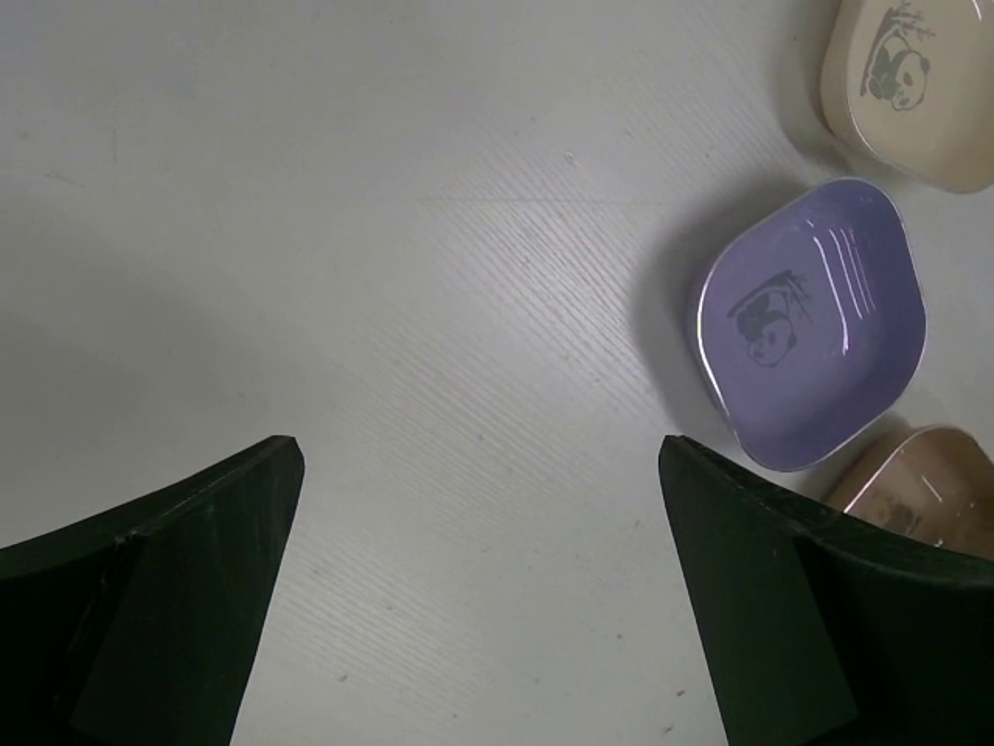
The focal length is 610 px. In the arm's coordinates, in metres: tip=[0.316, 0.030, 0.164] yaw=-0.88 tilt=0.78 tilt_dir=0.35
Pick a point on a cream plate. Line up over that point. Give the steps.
Cream plate: at (917, 80)
Going straight down, the gripper lands at: (391, 366)
Offset right in the image: about 0.313 m
Offset up in the image: about 0.155 m
Image right, in the arm's axes = (cos(yaw), sin(yaw)) = (cos(-0.88), sin(-0.88)) = (0.637, -0.771)
Image up, in the arm's axes = (-sin(yaw), cos(yaw)) = (0.771, 0.637)
Move = offset right * image right + offset up * image up = 0.313 * (0.637, -0.771) + 0.155 * (0.771, 0.637) = (0.319, -0.143) m
Goal = tip + move = (0.316, 0.030) + (0.319, -0.143) = (0.635, -0.113) m
Distance to move = sqrt(0.319^2 + (-0.143)^2) = 0.350 m
Lined up to begin with (within 0.02 m)? 0.350 >= 0.02, so no
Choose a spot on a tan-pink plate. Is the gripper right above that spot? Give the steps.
Tan-pink plate: at (924, 490)
Going straight down, the gripper lands at: (391, 366)
Offset right in the image: about 0.365 m
Offset up in the image: about -0.106 m
Image right, in the arm's axes = (cos(yaw), sin(yaw)) = (cos(-0.88), sin(-0.88)) = (0.637, -0.771)
Image up, in the arm's axes = (-sin(yaw), cos(yaw)) = (0.771, 0.637)
Move = offset right * image right + offset up * image up = 0.365 * (0.637, -0.771) + (-0.106) * (0.771, 0.637) = (0.151, -0.349) m
Goal = tip + move = (0.316, 0.030) + (0.151, -0.349) = (0.467, -0.319) m
Distance to move = sqrt(0.151^2 + (-0.349)^2) = 0.380 m
Lined up (within 0.02 m)? 0.380 >= 0.02, so no
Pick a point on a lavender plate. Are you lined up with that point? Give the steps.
Lavender plate: at (808, 319)
Going straight down, the gripper lands at: (391, 366)
Offset right in the image: about 0.248 m
Offset up in the image: about 0.016 m
Image right, in the arm's axes = (cos(yaw), sin(yaw)) = (cos(-0.88), sin(-0.88)) = (0.637, -0.771)
Image up, in the arm's axes = (-sin(yaw), cos(yaw)) = (0.771, 0.637)
Move = offset right * image right + offset up * image up = 0.248 * (0.637, -0.771) + 0.016 * (0.771, 0.637) = (0.170, -0.181) m
Goal = tip + move = (0.316, 0.030) + (0.170, -0.181) = (0.486, -0.151) m
Distance to move = sqrt(0.170^2 + (-0.181)^2) = 0.248 m
Lined up (within 0.02 m)? 0.248 >= 0.02, so no
